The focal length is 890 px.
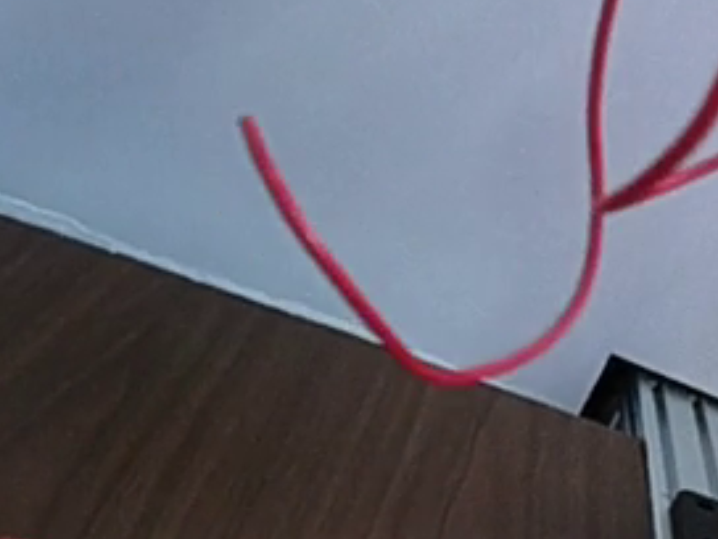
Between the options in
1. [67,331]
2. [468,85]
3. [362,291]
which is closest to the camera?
[67,331]

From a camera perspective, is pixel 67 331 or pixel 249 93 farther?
pixel 249 93

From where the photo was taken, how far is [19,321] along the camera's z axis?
42.2 cm

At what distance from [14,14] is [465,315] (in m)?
0.343

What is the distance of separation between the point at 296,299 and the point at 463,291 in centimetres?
10.7

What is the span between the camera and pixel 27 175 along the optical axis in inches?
22.35

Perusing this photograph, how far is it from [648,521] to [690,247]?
0.563 feet

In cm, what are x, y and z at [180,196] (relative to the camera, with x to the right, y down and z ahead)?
(-11.2, -4.7, 55.3)

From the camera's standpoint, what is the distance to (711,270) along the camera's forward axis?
51.6cm

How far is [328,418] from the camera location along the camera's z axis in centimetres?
42.5

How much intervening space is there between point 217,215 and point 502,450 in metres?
0.234

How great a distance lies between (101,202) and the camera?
566 mm

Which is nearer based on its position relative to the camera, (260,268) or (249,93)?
(249,93)

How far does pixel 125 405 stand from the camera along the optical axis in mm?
391

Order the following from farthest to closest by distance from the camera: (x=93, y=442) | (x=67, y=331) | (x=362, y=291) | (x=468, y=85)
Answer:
1. (x=362, y=291)
2. (x=468, y=85)
3. (x=67, y=331)
4. (x=93, y=442)

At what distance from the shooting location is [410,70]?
1.632 ft

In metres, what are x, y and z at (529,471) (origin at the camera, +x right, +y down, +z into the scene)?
(0.087, 0.100, 0.434)

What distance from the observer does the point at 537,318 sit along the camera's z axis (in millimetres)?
547

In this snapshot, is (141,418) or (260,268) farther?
(260,268)

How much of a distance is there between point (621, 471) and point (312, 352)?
0.587 ft

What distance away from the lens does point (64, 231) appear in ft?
1.897

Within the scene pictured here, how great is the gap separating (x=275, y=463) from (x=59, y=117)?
29.0 centimetres

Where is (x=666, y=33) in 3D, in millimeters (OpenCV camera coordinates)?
(171, -131, 463)
